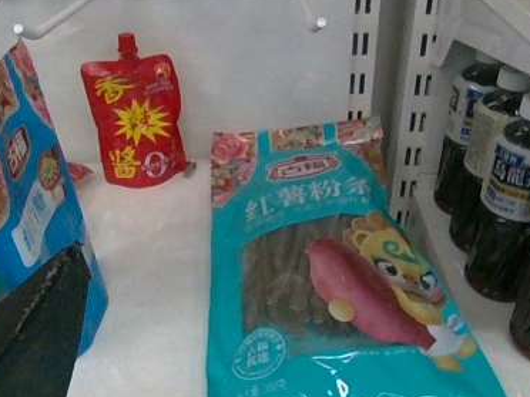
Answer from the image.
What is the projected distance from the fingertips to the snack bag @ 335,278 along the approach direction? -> 25.6cm
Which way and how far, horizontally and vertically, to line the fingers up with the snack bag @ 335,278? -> 4.8cm to the right and 25.1cm down
